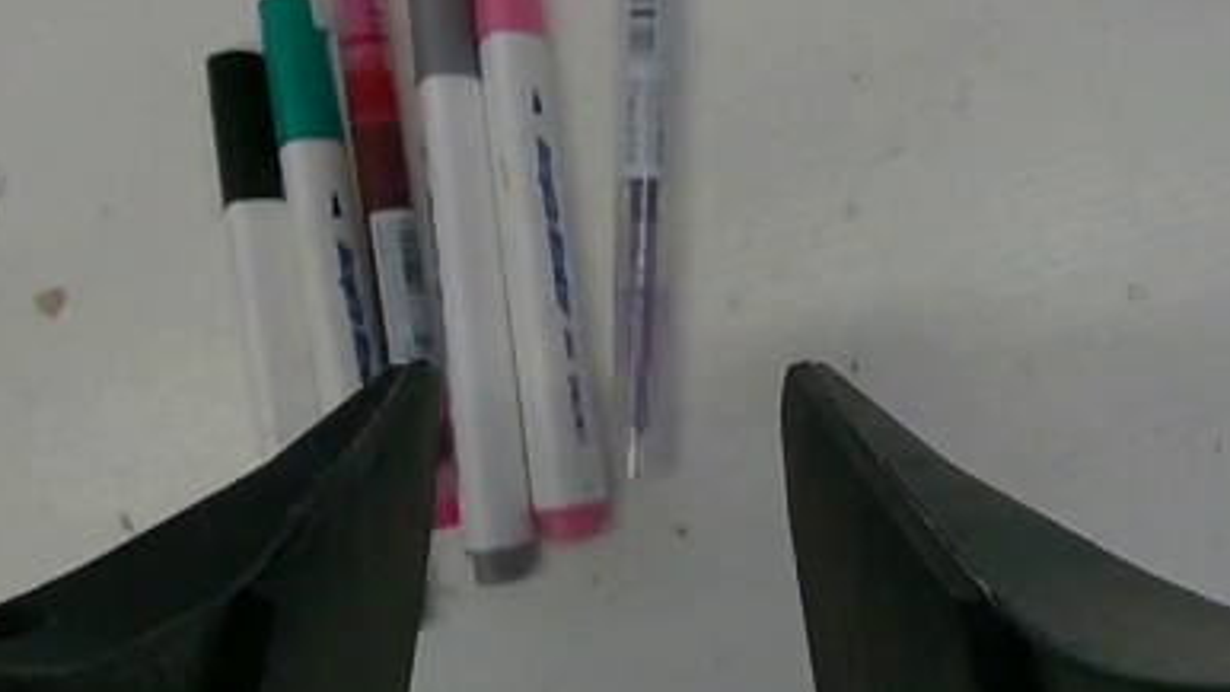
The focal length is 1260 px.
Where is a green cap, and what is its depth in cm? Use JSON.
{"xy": [297, 46], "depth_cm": 24.0}
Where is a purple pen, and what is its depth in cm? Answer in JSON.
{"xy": [645, 30], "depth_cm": 23.7}
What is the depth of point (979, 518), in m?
0.096
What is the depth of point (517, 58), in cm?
23.3
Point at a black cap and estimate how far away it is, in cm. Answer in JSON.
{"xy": [243, 106], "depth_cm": 24.0}
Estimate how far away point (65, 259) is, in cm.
25.1
